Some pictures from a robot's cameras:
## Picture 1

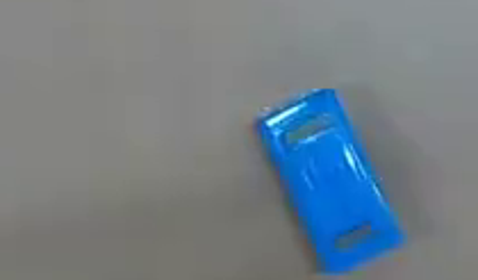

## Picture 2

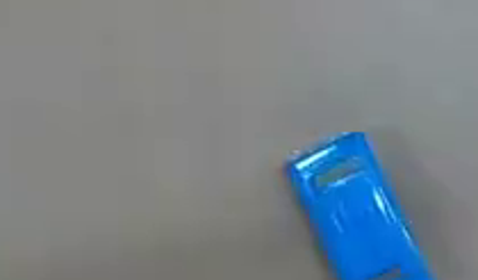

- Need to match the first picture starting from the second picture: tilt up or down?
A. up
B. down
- B
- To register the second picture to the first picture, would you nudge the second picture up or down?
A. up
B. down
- A
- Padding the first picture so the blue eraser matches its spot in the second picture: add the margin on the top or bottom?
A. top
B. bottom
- A
